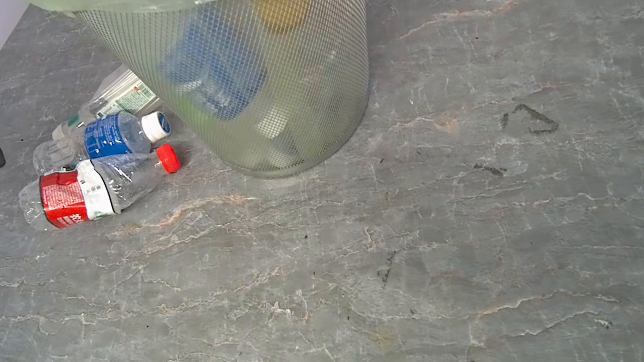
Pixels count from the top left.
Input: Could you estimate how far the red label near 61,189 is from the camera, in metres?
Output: 0.415 m
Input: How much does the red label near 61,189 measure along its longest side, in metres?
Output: 0.058 m
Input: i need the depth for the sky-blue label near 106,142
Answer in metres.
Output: 0.442 m
